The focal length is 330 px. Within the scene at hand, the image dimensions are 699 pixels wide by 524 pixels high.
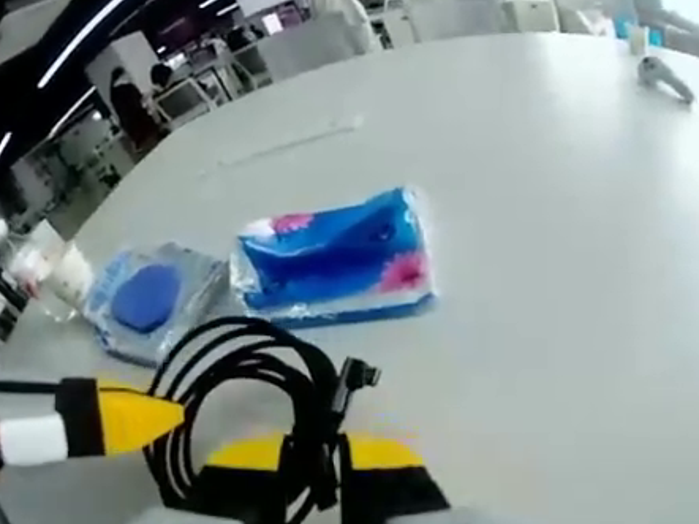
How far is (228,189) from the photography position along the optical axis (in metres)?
0.41

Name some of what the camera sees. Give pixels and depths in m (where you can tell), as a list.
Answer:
- small white crumpled wrapper [59,274]: 0.271 m
- coiled black cable [249,406]
- white table [581,255]: 0.178 m

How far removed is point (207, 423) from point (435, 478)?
0.451 ft

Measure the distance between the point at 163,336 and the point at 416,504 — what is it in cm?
23.9

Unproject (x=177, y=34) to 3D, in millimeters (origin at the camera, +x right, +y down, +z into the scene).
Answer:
(-1657, -2433, 2490)

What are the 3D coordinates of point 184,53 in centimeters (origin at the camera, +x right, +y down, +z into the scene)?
(-166.4, -230.3, 270.9)

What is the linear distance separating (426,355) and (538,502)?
98 millimetres

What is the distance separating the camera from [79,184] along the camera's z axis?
3783 millimetres

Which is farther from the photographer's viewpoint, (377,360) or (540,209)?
(540,209)

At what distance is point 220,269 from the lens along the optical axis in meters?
0.25

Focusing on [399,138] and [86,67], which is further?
[86,67]

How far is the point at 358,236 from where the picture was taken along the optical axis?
0.21m

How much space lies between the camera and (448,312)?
18.3cm

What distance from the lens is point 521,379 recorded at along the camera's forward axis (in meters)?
0.14

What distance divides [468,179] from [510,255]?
0.10 metres

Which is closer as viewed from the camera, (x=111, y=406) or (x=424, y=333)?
(x=111, y=406)

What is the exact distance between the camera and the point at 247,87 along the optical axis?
3880 millimetres

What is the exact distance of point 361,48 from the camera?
1334 millimetres
